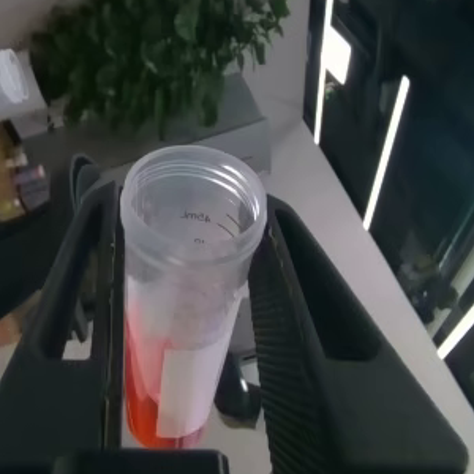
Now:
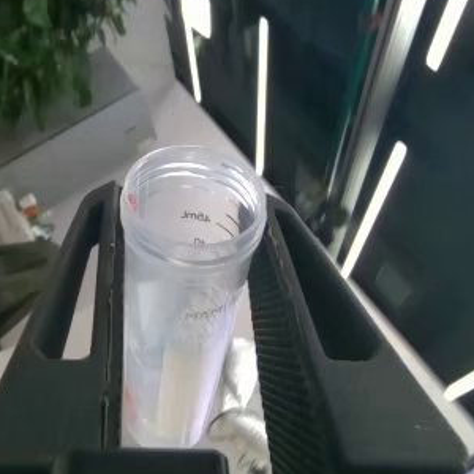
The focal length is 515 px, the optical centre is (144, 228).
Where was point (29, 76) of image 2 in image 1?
[162, 86]
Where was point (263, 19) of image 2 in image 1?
[405, 77]
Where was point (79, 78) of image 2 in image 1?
[210, 98]
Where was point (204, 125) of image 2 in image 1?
[322, 169]
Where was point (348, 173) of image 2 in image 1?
[467, 252]
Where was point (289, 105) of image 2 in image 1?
[416, 168]
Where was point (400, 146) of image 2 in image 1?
out of view
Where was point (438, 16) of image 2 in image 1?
out of view
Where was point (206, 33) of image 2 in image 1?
[341, 80]
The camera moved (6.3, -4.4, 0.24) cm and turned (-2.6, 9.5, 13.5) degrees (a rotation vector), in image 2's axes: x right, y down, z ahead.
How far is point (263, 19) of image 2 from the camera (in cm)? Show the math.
In image 1: (405, 77)
Lens distortion: small
Without the rotation = (405, 77) rotated by (2.6, -9.5, -13.5) degrees = (267, 17)
Shift in x = 267 − 263 = 4 px, too small to triangulate
Depth ≈ 437.6 cm
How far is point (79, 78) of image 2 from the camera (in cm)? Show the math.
In image 1: (210, 98)
Lens distortion: small
Without the rotation = (210, 98) rotated by (2.6, -9.5, -13.5) degrees = (90, 71)
Shift in x = 90 − 79 = 11 px
Pixels from centre = 90 − 144 = -54 px
Depth = (focal length × move right − pixels from centre × move ahead) / shift = (515 × 6.3 − (-54) × 0.24) / 11 = (3244.5 − (-12.96)) / 11 = 3257.46 / 11 = 296.1 cm
